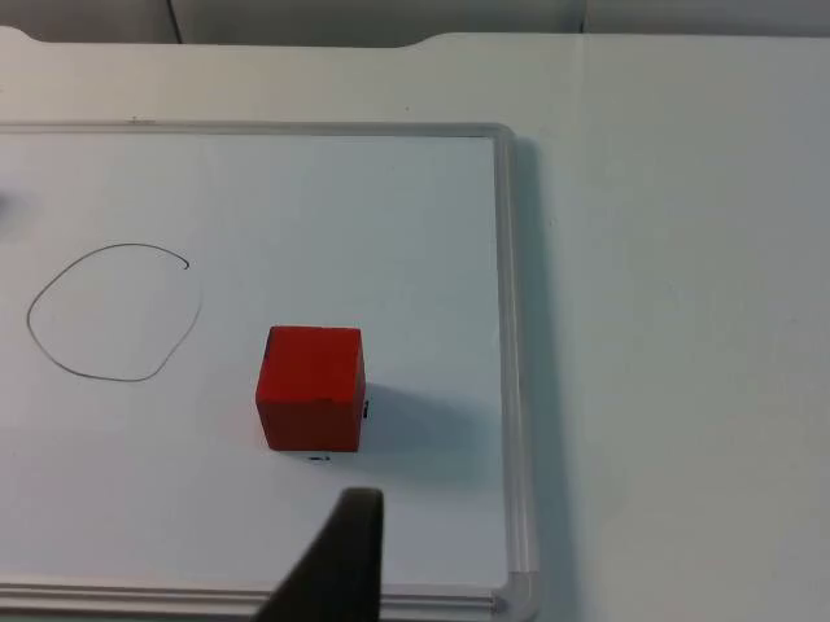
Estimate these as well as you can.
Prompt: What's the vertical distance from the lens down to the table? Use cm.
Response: It's 37.4 cm up.

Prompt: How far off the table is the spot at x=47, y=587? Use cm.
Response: Its height is 0.0 cm.

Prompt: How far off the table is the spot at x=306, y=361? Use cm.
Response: It's 6.0 cm up.

